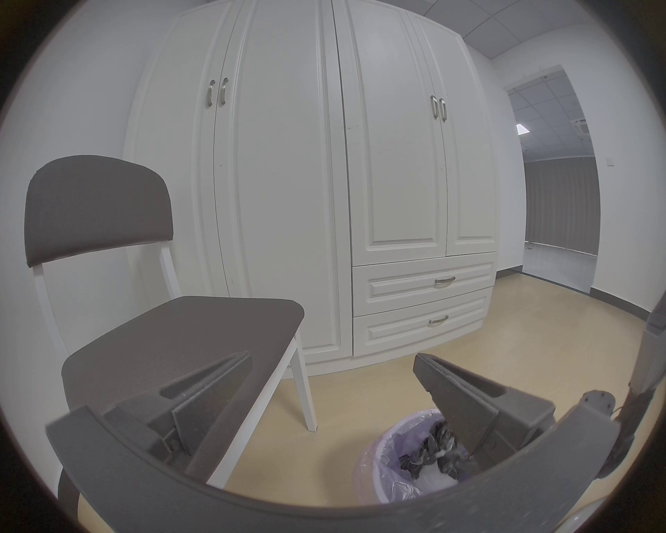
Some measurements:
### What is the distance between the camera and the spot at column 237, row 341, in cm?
approximately 23.0 centimeters

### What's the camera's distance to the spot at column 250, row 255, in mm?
approximately 507 millimeters

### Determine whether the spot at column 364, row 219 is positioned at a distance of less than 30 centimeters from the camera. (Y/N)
N

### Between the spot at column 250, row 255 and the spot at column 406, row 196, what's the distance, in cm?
approximately 53.6 centimeters

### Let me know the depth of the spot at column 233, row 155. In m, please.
approximately 0.430 meters

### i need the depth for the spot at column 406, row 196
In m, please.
approximately 0.559 meters

